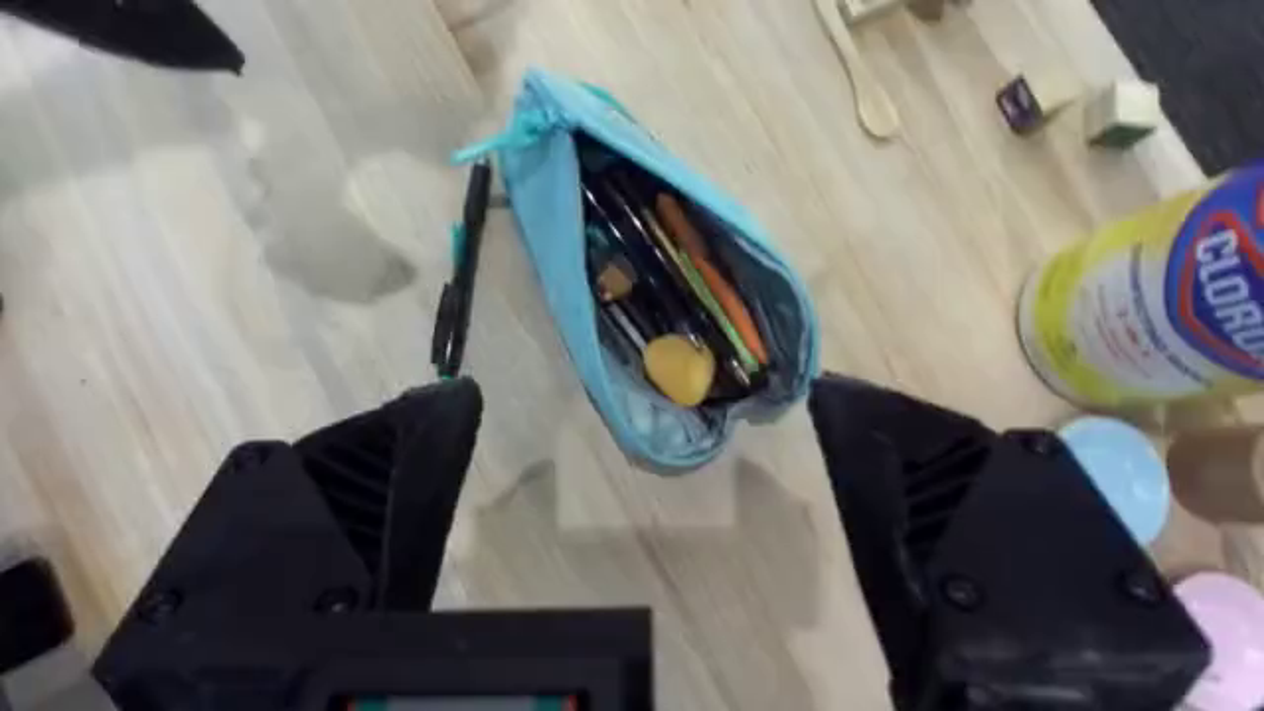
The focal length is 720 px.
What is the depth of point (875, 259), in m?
0.452
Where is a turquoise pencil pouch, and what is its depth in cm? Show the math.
Pixel: (567, 119)
Opposite edges: (533, 72), (745, 419)
Apparent size = √((745 − 533)² + (419 − 72)²) = 407 px
True size ≈ 21.0 cm
Depth = focal length × true size / apparent size = 720 × 21.0 / 407 = 37.1 cm
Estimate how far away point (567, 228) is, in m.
0.347
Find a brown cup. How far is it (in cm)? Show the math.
Pixel: (1213, 455)
Opposite edges: (1215, 429), (1215, 520)
Apparent size = 520 − 429 = 91 px
True size ≈ 5.6 cm
Depth = focal length × true size / apparent size = 720 × 5.6 / 91 = 44.3 cm
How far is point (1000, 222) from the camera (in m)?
0.465
